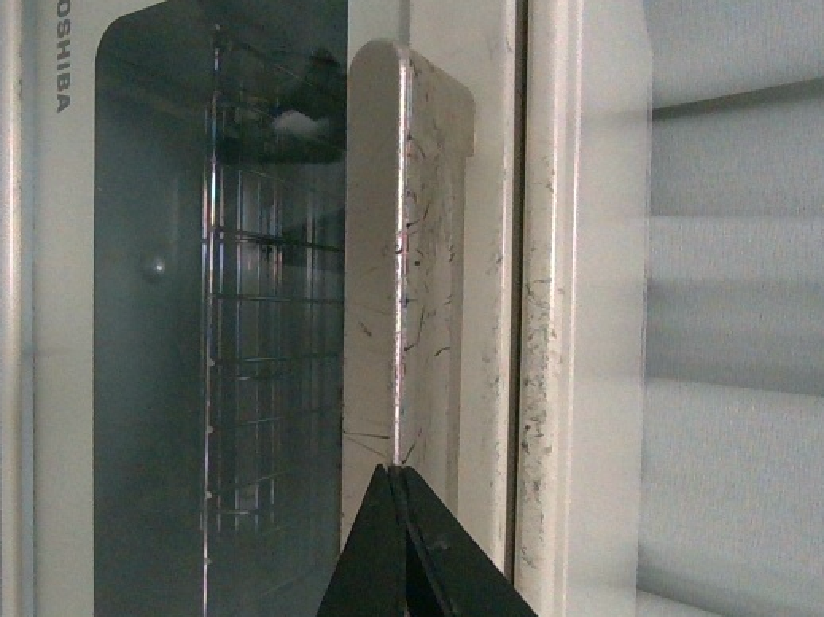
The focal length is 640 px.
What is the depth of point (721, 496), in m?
0.264
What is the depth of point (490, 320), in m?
0.111
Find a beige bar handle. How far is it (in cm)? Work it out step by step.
Location: (420, 236)
Edge pixels: (403, 461), (413, 51)
Span in the image = √((413 − 403)² + (461 − 51)²) = 410 px
True span ≈ 6.3 cm
Depth = focal length × true span ÷ span in the image = 640 × 6.3 ÷ 410 = 9.8 cm
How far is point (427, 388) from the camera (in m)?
0.103
